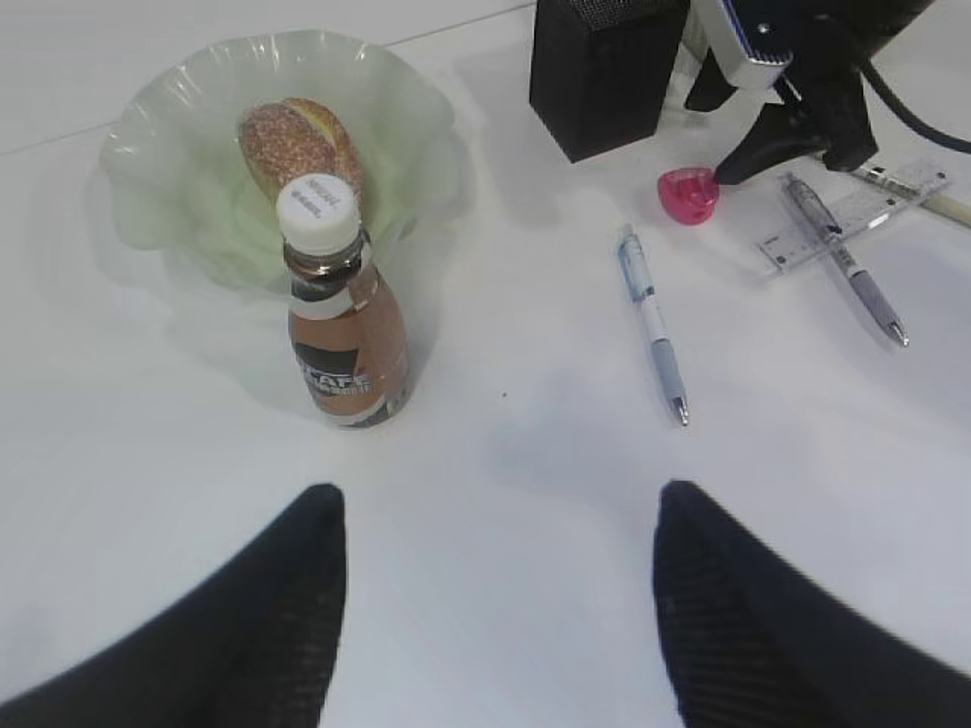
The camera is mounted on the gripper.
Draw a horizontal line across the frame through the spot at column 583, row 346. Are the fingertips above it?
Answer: no
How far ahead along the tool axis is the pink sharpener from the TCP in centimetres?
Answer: 41.0 centimeters
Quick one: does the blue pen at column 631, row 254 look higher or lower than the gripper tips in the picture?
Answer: higher
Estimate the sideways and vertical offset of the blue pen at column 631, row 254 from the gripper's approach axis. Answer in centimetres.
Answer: right: 9.0 centimeters, then down: 5.0 centimeters
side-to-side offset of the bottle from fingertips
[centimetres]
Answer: left: 6.9 centimeters
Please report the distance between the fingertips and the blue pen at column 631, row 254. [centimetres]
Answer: 38.7 centimeters
